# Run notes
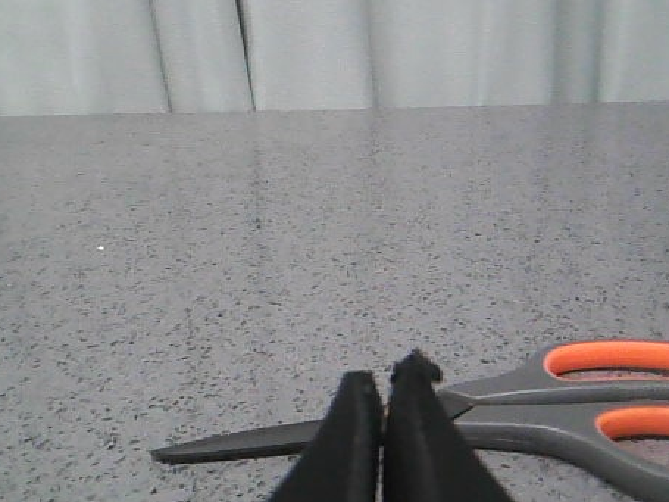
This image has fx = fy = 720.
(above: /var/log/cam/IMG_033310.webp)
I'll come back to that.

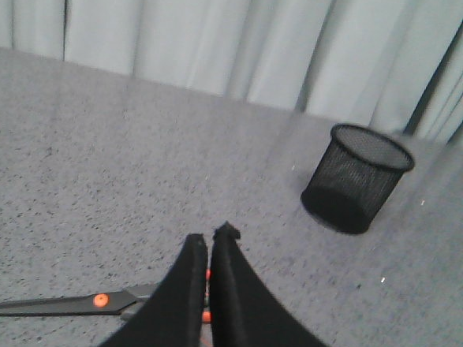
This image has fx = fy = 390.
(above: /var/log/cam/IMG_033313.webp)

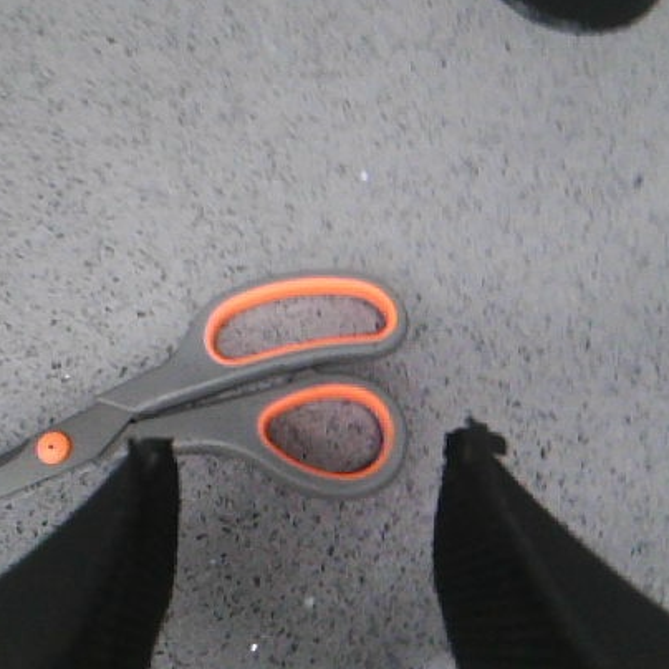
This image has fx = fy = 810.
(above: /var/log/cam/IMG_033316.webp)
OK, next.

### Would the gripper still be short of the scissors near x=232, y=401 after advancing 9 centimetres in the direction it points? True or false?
true

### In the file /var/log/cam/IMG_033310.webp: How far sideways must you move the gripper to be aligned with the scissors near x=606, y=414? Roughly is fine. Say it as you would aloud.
right seven centimetres

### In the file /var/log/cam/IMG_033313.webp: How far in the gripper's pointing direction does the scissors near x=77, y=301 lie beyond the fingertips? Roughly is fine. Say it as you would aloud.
twelve centimetres

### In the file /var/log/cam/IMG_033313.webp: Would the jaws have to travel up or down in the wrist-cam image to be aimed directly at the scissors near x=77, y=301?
down

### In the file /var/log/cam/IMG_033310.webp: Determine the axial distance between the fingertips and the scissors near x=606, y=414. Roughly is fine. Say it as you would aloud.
ten centimetres

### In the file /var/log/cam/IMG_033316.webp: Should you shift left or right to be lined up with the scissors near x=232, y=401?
left

